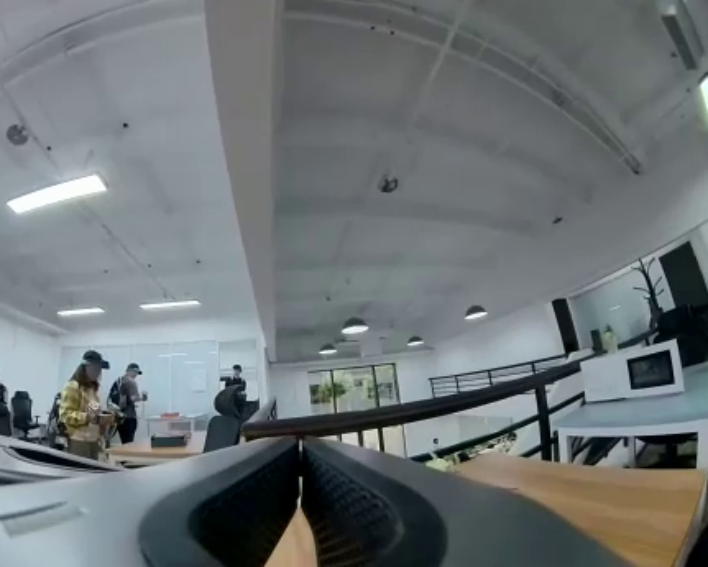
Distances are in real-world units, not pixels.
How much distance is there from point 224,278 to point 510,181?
5.555 metres

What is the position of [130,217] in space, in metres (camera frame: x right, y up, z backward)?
(-3.204, 1.114, -2.777)

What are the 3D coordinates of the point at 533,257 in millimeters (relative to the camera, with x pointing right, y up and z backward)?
(4210, 717, -5453)

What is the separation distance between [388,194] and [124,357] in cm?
623.2

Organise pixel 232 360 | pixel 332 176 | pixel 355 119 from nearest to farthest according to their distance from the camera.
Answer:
pixel 355 119, pixel 332 176, pixel 232 360

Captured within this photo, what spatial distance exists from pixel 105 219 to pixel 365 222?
407.7cm

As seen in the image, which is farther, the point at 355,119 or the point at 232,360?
the point at 232,360

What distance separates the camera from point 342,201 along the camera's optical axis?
142.13 inches

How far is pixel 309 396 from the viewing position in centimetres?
624.5

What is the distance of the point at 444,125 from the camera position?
2707mm

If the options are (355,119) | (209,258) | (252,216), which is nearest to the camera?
(252,216)

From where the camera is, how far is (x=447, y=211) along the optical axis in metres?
4.172

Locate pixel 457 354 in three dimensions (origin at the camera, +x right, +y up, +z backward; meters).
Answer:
(2.951, -1.898, -6.704)

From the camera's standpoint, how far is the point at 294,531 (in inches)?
16.83

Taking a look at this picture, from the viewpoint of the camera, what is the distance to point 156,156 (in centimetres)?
220.0

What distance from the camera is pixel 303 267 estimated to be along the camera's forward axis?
4923 millimetres

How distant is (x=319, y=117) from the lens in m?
2.391

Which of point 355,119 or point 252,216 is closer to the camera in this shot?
point 252,216

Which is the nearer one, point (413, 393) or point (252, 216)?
point (252, 216)

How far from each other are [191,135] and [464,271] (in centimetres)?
616.7

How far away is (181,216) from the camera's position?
3108 millimetres

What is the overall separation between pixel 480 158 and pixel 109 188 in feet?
15.996

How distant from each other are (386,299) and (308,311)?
220.7 centimetres
